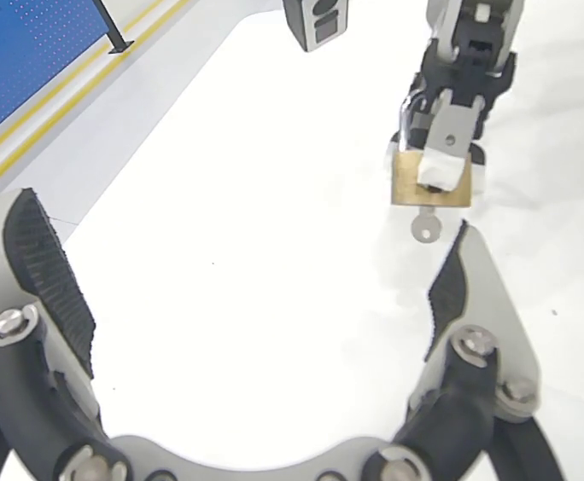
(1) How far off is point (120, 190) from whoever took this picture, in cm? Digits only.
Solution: 48.9
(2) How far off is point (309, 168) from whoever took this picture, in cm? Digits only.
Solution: 43.1
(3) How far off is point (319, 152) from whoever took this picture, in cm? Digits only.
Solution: 44.2
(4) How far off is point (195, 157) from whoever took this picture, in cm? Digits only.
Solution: 49.3
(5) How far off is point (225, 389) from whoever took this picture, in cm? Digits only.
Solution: 30.6
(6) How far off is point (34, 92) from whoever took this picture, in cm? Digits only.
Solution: 197.3
